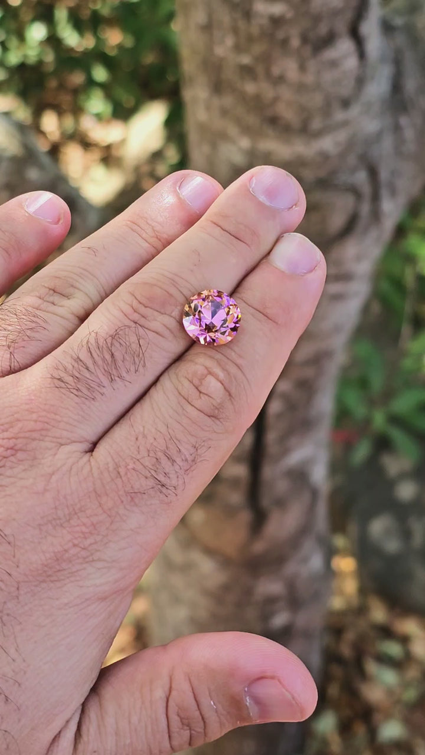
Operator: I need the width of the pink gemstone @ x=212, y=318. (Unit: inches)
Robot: about 0.6 in
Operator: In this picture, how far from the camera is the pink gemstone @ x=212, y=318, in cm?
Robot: about 22.2 cm
